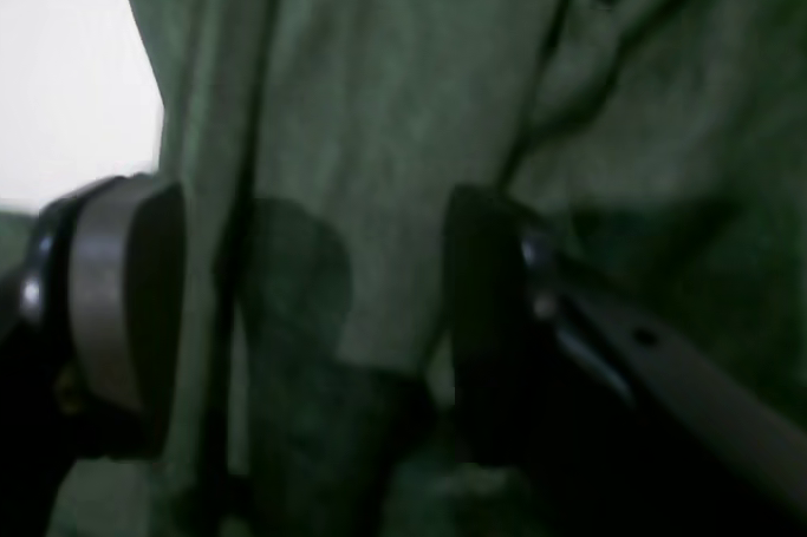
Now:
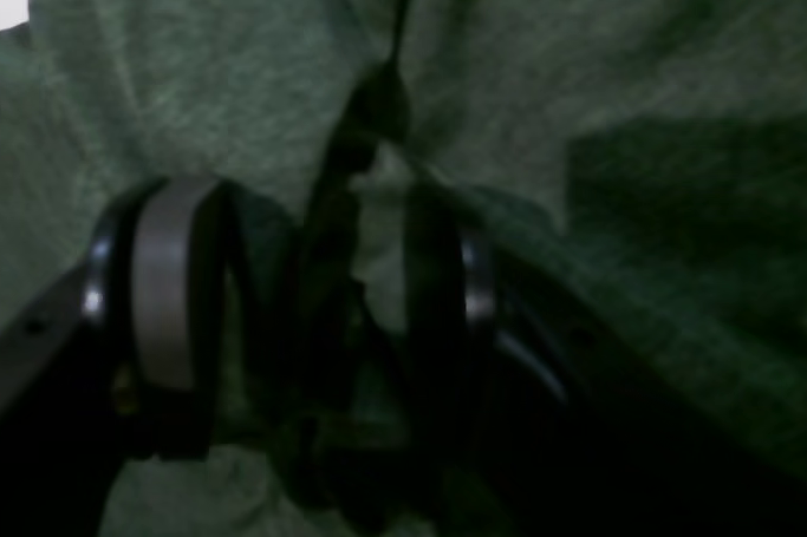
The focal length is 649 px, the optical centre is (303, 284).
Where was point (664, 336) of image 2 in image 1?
out of view
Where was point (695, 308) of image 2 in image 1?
out of view
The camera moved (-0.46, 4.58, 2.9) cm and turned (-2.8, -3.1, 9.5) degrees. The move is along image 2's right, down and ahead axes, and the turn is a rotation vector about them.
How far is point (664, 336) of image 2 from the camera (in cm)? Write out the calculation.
Match in image 1: out of view, so can't triangulate
Depth by eye ≈ 10.6 cm
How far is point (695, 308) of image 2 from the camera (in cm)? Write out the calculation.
Match in image 1: out of view, so can't triangulate
Depth by eye ≈ 10.7 cm
